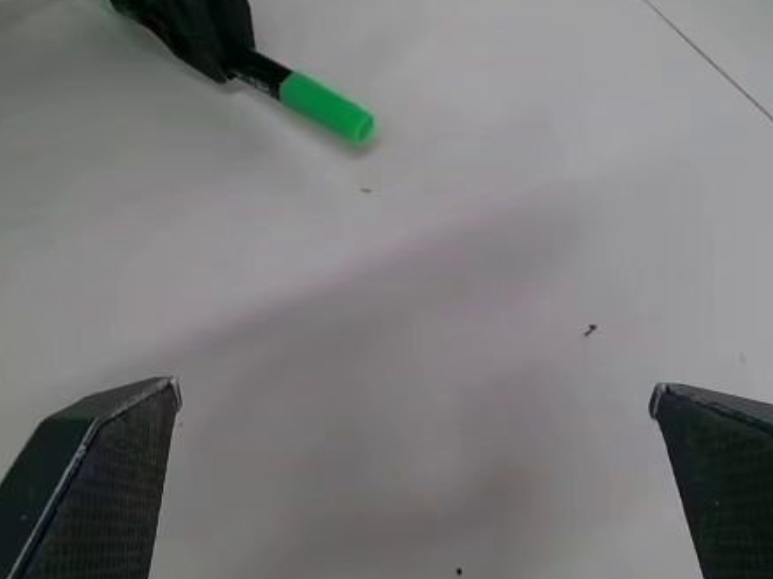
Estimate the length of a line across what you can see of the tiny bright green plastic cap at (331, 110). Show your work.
True size ≈ 3.7 cm
Edge pixels: (284, 84), (373, 133)
Size in the image = √((373 − 284)² + (133 − 84)²) = 102 px
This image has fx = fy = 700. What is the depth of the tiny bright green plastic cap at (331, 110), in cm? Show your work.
Distance = focal length × true size ÷ size in the image = 700 × 3.7 ÷ 102 = 25.4 cm
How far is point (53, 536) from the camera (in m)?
0.063
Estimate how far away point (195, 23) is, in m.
0.247
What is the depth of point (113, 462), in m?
0.077
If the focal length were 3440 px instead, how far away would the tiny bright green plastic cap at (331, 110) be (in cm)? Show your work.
Distance = focal length × true size ÷ size in the image = 3440 × 3.7 ÷ 102 = 124.8 cm
